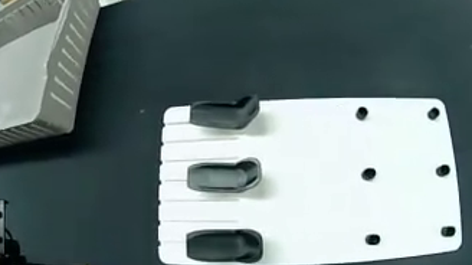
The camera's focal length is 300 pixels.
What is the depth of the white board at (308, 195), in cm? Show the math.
Physical span ≈ 15.8 cm
Opposite edges: (304, 99), (311, 263)
Span in the image = √((311 − 304)² + (263 − 99)²) = 164 px
Depth = focal length × physical span / span in the image = 300 × 15.8 / 164 = 28.9 cm
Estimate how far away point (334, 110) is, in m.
0.291
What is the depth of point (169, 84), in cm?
32.4
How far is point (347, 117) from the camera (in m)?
0.289
